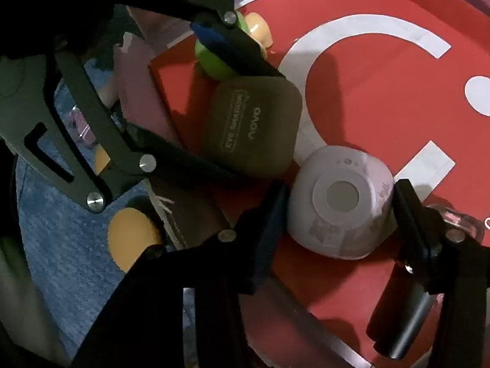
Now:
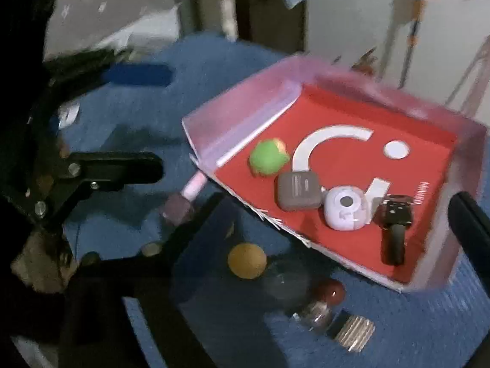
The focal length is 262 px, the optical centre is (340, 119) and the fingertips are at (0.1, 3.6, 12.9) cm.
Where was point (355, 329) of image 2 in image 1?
out of view
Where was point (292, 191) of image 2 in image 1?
[225, 126]
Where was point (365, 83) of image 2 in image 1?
out of view
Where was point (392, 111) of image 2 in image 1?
out of view
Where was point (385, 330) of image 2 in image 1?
out of view
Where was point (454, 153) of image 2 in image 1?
out of view
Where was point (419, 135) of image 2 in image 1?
out of view
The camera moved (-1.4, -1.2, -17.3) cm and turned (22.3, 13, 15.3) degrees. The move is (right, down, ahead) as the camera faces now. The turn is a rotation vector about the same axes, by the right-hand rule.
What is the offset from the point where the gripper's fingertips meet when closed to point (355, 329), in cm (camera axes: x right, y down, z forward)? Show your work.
In image 1: out of view, so can't triangulate
Depth: about 16.1 cm
Right of the camera: about 1.3 cm
Down from the camera: about 16.9 cm
From the fingertips = (right, down, depth) - fingertips = (1.3, 16.9, 16.1) - (0.1, 3.6, 12.9) = (1.2, 13.3, 3.2) cm
Between the fingers? no
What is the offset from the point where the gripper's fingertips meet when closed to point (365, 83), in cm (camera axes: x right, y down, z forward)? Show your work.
In image 1: out of view, so can't triangulate
Depth: about 37.8 cm
Right of the camera = (x - centre x) * depth / focal length = (365 - 340) * 37.8 / 262 = 3.6 cm
Down from the camera = (y - centre y) * depth / focal length = (83 - 119) * 37.8 / 262 = -5.2 cm
From the fingertips = (right, down, depth) - fingertips = (3.6, -5.2, 37.8) - (0.1, 3.6, 12.9) = (3.5, -8.8, 24.9) cm
Between the fingers? no
